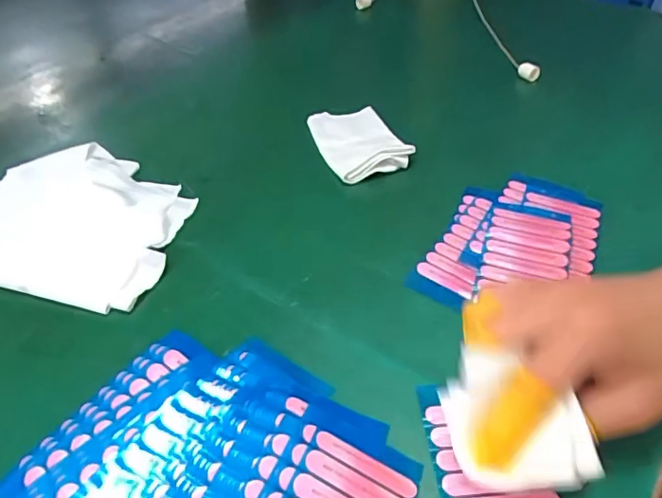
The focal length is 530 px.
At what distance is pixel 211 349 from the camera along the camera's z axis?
1.017 feet

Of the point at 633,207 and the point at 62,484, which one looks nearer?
the point at 62,484

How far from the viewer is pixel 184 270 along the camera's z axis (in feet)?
1.162

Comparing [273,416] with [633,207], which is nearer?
[273,416]

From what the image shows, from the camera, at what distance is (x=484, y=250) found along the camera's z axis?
0.358m

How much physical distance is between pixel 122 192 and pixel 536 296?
0.307 metres

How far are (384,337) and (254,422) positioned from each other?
0.095 meters

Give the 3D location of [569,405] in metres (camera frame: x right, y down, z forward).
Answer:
(0.103, 0.067, 0.232)

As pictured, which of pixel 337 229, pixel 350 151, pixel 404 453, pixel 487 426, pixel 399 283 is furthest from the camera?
pixel 350 151

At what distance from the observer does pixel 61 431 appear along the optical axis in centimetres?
27.2

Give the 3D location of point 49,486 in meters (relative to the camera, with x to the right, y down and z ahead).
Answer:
(-0.131, 0.110, 0.244)

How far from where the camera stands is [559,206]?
39.0 centimetres

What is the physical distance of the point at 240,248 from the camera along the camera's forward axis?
37.6 centimetres

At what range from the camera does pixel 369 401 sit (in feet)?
0.947

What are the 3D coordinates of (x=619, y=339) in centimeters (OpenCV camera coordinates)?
(12.3, 3.8, 22.9)

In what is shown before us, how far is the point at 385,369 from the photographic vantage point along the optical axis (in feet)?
0.984

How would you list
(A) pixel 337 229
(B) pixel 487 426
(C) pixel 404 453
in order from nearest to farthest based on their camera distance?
(B) pixel 487 426 → (C) pixel 404 453 → (A) pixel 337 229

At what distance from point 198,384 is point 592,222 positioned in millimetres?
287

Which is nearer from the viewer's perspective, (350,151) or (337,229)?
(337,229)

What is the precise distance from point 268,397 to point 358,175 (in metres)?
0.204

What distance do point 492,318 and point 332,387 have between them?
95mm

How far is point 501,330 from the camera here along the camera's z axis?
24.9 centimetres
